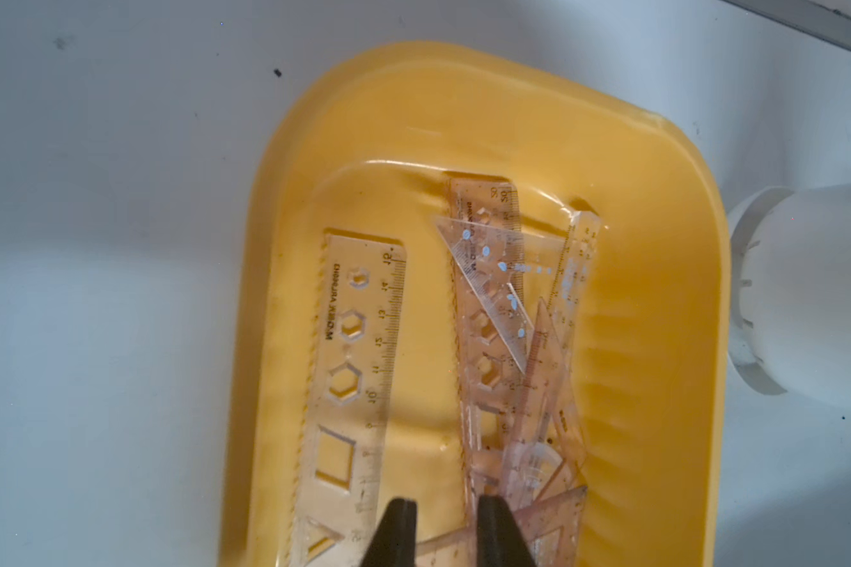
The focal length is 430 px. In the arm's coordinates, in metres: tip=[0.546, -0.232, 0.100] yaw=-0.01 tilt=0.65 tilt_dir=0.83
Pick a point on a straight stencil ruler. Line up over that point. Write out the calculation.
Straight stencil ruler: at (355, 361)
Where the gripper would land: (356, 411)
Offset right in the image: about 0.000 m
Offset up in the image: about 0.018 m
Image right, in the arm's axes = (cos(yaw), sin(yaw)) = (cos(-0.01), sin(-0.01)) = (1.000, -0.010)
Image up, in the arm's axes = (-sin(yaw), cos(yaw)) = (0.010, 1.000)
Move = offset right * image right + offset up * image up = 0.000 * (1.000, -0.010) + 0.018 * (0.010, 1.000) = (0.000, 0.018) m
Goal = tip + move = (0.546, -0.232) + (0.000, 0.018) = (0.546, -0.214) m
Distance to move = sqrt(0.000^2 + 0.018^2) = 0.018 m
Lined up to begin with (within 0.02 m)? 0.018 < 0.02, so yes
